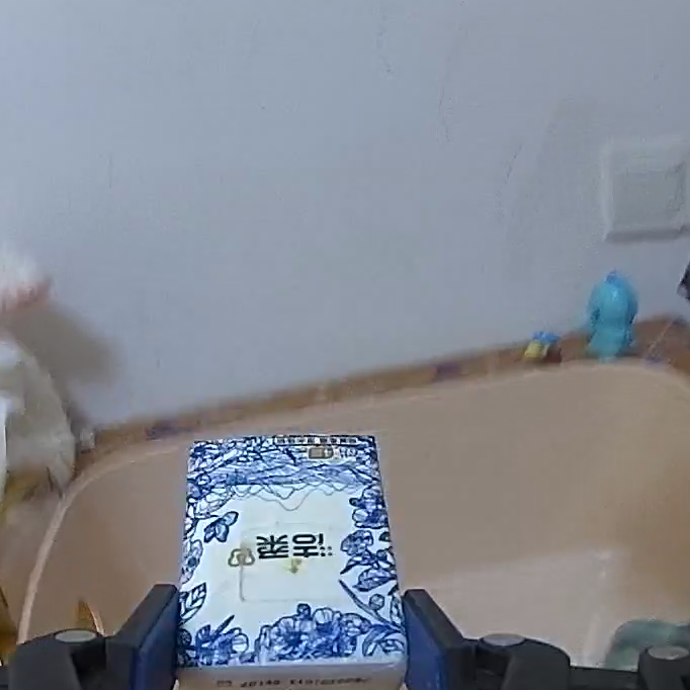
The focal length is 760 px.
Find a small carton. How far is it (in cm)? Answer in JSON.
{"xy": [288, 574], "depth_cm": 14.0}
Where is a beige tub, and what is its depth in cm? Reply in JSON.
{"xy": [541, 496], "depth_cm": 38.6}
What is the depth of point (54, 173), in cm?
55.4
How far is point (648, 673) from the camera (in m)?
0.089
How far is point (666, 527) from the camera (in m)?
0.357
